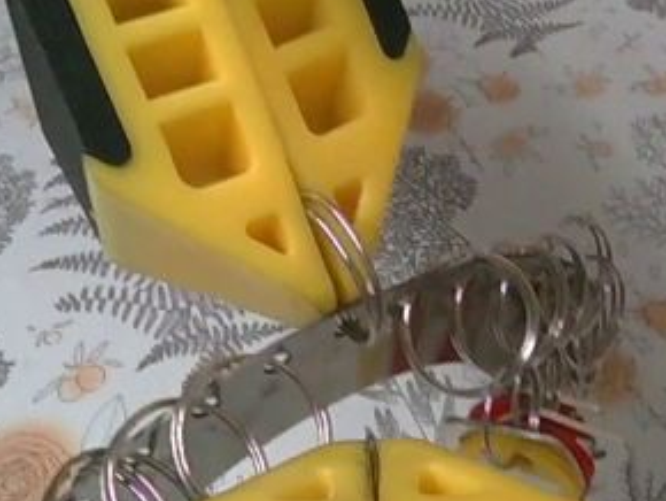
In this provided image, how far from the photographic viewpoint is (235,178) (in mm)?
122

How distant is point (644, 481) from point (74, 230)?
23.8 cm

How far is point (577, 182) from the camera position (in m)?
0.386

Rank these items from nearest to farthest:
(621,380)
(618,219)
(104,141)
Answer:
(104,141) < (621,380) < (618,219)

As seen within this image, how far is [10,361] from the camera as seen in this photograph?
0.339 meters

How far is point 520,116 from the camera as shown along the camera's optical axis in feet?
1.356

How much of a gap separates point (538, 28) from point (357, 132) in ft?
1.167

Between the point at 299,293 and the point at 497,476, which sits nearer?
the point at 497,476

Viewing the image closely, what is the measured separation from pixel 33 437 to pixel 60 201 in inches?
4.29

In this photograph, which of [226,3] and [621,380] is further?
[621,380]

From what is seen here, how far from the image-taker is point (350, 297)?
5.05 inches

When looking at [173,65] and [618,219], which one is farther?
[618,219]

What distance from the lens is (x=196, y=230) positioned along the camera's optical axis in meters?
0.119

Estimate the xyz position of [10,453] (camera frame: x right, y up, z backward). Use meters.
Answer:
(-0.109, -0.068, -0.317)

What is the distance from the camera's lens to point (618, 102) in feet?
1.368

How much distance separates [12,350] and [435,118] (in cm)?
20.6

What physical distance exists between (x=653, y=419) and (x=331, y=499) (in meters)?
0.265

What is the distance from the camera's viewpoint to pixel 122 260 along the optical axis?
0.442 ft

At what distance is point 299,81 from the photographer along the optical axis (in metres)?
0.127

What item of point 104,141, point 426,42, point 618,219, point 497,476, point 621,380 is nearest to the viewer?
point 497,476

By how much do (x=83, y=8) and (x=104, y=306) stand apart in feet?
0.817

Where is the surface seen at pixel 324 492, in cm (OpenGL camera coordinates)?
(-0.1, -2.1, -8.4)

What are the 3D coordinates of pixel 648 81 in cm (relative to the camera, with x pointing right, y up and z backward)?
(15.4, 8.2, -42.6)
